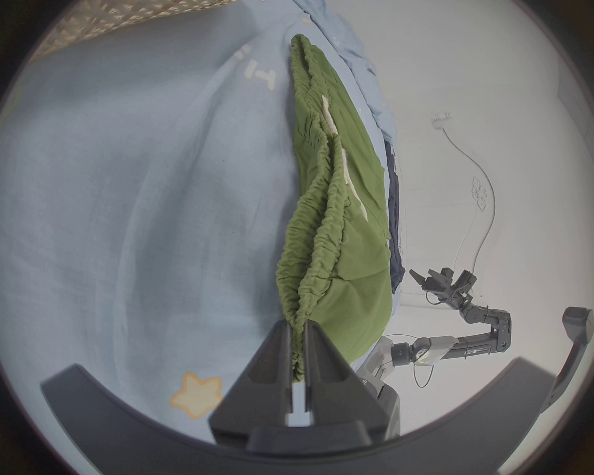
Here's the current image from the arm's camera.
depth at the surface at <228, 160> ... 87mm
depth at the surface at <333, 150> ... 116mm
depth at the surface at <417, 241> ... 843mm
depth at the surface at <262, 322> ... 104mm
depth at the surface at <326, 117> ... 124mm
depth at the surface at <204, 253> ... 77mm
